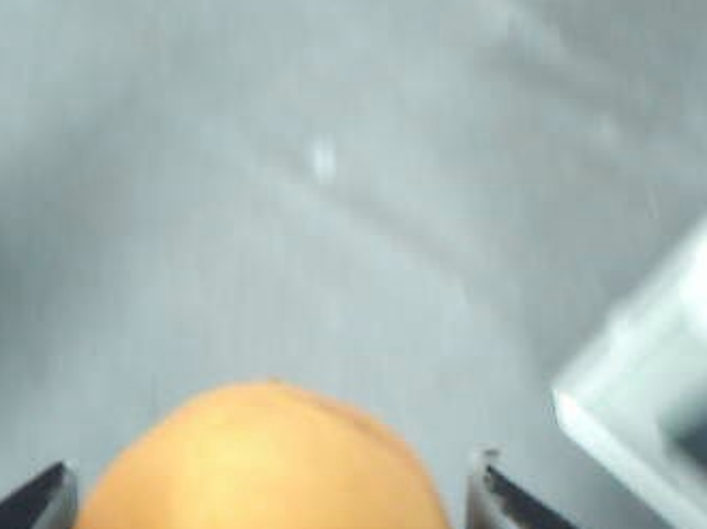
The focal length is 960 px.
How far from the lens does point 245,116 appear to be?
56.0cm

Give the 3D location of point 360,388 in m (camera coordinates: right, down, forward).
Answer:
(0.004, 0.065, 0.500)

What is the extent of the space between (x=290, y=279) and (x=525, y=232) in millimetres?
134

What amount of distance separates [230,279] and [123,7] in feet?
0.623

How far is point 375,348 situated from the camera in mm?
509

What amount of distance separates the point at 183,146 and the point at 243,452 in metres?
0.467

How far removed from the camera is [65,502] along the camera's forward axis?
0.369 ft

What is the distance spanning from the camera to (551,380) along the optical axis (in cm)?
51.1

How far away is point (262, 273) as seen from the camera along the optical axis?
0.521 metres

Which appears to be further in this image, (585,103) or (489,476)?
(585,103)

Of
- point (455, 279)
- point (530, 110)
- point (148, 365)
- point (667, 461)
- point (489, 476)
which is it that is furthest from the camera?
point (530, 110)

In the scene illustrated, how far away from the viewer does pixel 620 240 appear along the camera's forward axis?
0.547 meters

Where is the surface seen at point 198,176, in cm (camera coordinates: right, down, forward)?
(-8.8, -5.0, 54.1)

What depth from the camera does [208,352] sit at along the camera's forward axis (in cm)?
50.1

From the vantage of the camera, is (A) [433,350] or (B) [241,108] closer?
(A) [433,350]

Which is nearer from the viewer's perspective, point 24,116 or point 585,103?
point 24,116

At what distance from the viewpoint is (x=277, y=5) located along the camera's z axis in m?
0.592

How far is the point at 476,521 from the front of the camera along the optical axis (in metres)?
0.127

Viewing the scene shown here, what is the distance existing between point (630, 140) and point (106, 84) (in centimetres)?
30.6

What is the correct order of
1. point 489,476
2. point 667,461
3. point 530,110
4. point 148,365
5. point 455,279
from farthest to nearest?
point 530,110, point 455,279, point 148,365, point 667,461, point 489,476

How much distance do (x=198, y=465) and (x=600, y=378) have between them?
0.345 meters

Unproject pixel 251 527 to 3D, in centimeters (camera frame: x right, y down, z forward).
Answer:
(-1.0, 2.5, 9.0)

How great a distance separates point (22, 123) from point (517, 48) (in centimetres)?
29.5
